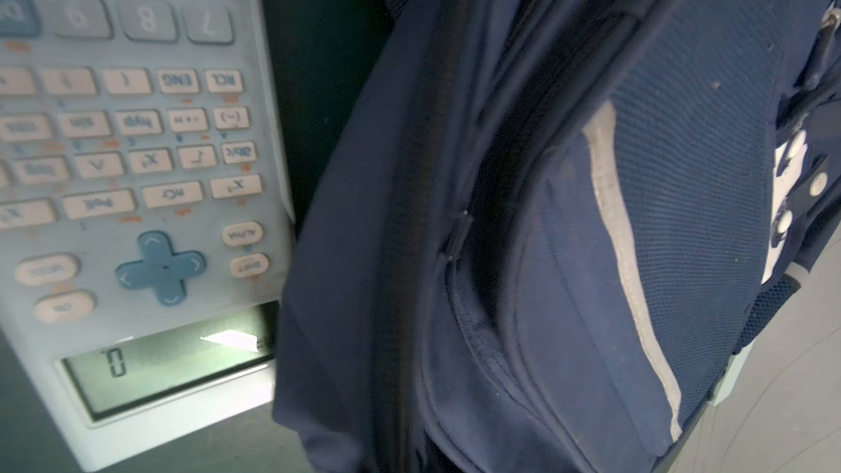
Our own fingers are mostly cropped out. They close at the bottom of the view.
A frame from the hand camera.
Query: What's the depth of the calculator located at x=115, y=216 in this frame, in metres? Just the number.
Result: 0.088
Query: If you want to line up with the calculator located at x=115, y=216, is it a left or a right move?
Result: left
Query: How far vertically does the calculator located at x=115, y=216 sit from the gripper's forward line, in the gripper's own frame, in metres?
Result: up: 0.061
